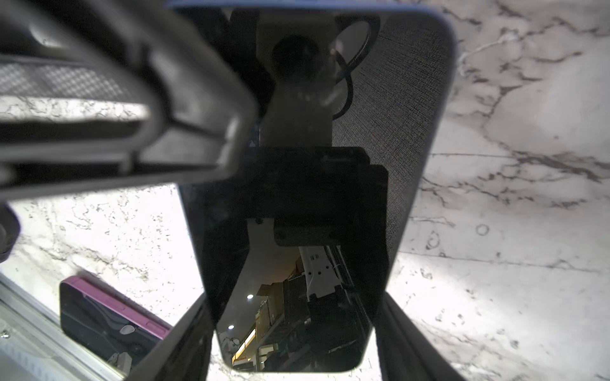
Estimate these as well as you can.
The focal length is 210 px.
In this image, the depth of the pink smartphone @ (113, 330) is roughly 0.186 metres.
